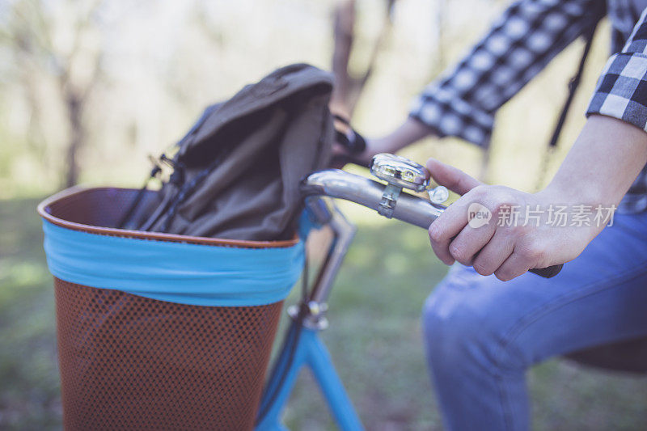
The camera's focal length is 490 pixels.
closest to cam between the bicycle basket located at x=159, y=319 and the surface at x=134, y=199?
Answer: the bicycle basket located at x=159, y=319
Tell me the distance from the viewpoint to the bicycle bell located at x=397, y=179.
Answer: 47.1 centimeters
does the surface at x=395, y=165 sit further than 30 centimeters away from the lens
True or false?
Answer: true
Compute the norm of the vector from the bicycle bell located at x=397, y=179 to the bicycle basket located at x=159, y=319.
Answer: 30.3 centimeters
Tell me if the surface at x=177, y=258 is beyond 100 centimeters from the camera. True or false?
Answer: false
